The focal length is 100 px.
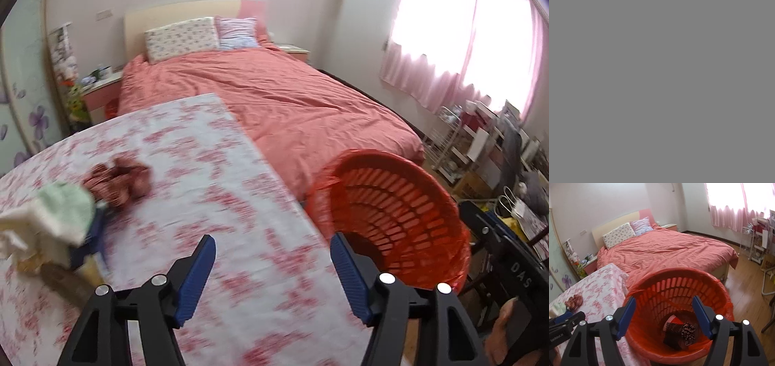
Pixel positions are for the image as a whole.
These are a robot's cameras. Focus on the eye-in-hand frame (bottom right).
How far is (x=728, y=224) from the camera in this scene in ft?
5.387

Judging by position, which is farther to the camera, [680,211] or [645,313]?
[680,211]

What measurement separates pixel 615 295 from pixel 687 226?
314.9 cm

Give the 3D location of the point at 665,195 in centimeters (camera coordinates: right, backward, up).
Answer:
(7.7, -212.0, 219.7)

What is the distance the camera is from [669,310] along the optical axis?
41.5 cm

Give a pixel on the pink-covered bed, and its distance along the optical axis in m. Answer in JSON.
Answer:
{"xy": [665, 249], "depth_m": 1.094}

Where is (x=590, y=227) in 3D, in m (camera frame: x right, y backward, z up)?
(-1.628, -1.621, 1.062)

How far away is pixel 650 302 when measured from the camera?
0.337m

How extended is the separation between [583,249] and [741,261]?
3275 millimetres

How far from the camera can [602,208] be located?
5.171 ft

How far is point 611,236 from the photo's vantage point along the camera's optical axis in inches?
69.76

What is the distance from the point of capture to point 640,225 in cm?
201.1

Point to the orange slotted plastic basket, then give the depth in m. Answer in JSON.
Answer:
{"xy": [681, 284], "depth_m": 0.348}

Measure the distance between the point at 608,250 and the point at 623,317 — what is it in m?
2.037

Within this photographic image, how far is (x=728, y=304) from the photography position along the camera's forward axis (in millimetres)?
174

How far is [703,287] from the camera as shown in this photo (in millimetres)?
296

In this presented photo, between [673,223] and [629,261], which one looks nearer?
[629,261]

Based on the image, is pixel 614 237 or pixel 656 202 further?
pixel 656 202

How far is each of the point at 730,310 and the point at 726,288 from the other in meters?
1.079
